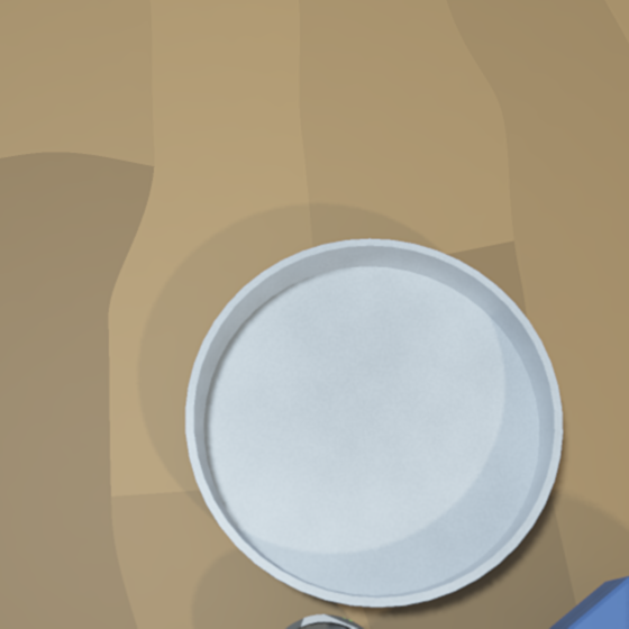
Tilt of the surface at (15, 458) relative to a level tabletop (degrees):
0
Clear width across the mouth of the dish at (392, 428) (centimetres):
10
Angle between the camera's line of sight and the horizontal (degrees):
69
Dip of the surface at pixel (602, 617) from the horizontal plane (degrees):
0
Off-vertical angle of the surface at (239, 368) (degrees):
90
